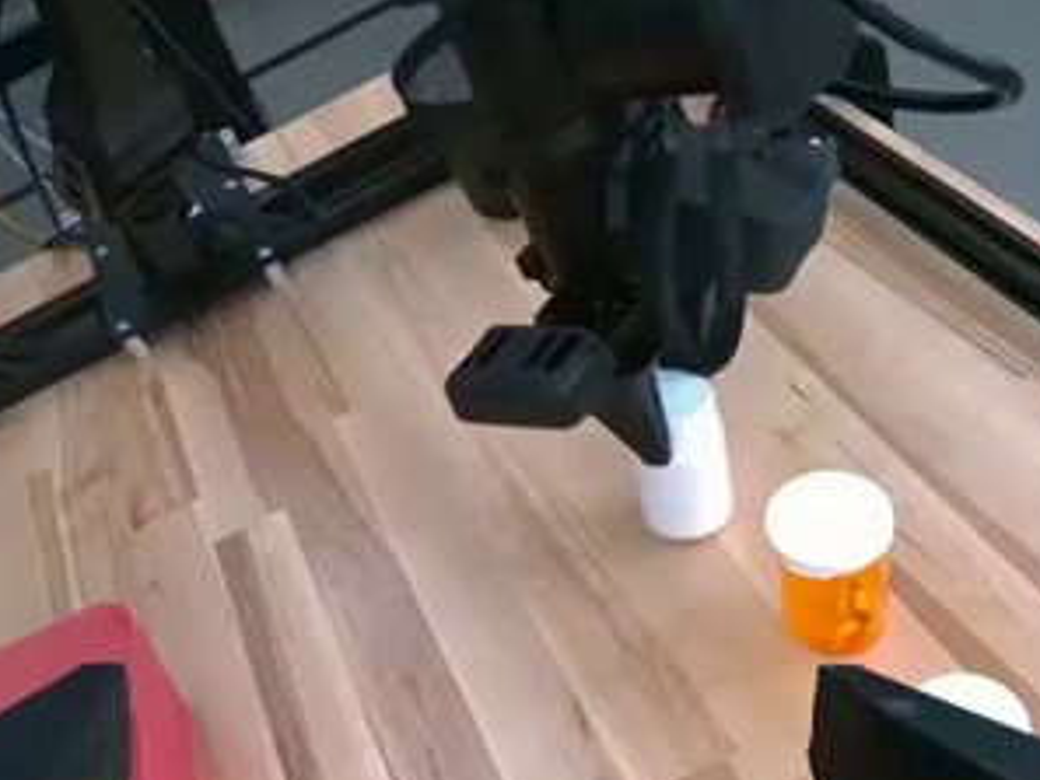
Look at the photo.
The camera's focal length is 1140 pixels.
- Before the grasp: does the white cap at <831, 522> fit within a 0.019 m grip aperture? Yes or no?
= No
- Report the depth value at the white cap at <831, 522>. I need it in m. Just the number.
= 0.418
